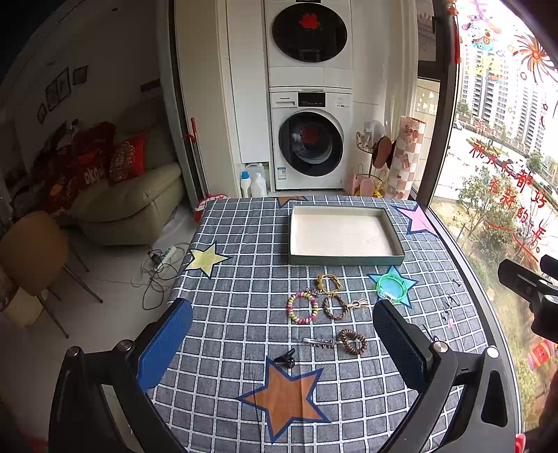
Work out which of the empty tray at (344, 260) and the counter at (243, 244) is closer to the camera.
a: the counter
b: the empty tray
b
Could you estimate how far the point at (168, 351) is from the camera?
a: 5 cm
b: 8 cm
b
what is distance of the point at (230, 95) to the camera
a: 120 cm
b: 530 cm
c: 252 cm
a
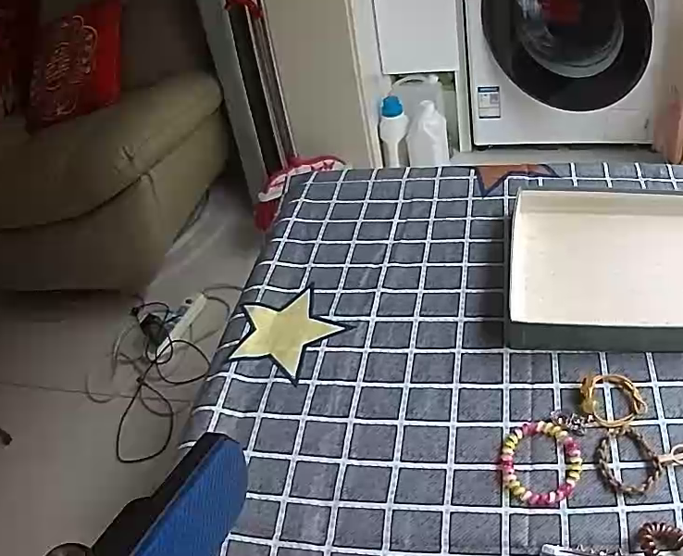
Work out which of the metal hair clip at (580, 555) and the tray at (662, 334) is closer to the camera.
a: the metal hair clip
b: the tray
a
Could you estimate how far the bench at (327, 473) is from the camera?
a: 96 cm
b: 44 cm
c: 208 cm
b
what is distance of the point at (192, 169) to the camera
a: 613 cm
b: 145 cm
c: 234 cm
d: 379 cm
b
